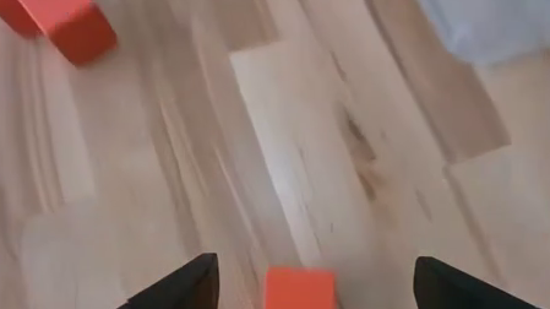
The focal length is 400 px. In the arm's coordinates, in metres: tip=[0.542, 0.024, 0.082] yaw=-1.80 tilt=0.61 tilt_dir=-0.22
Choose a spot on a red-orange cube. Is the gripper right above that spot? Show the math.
Red-orange cube: at (299, 307)
Going straight down, the gripper lands at: (318, 288)
Error right in the image ≈ -0.008 m
Error up in the image ≈ -0.007 m
Image right, in the arm's axes = (cos(yaw), sin(yaw)) = (cos(-1.80), sin(-1.80)) = (-0.227, -0.974)
Image up, in the arm's axes = (-sin(yaw), cos(yaw)) = (0.974, -0.227)
Move = error right × image right + error up × image up = -0.008 × (-0.227, -0.974) + (-0.007) × (0.974, -0.227) = (-0.005, 0.009) m
Target = tip + move = (0.542, 0.024) + (-0.005, 0.009) = (0.537, 0.033) m
Length of the move = √((-0.005)² + 0.009²) = 0.010 m
Lined up (within 0.02 m)? 0.010 < 0.02, so yes
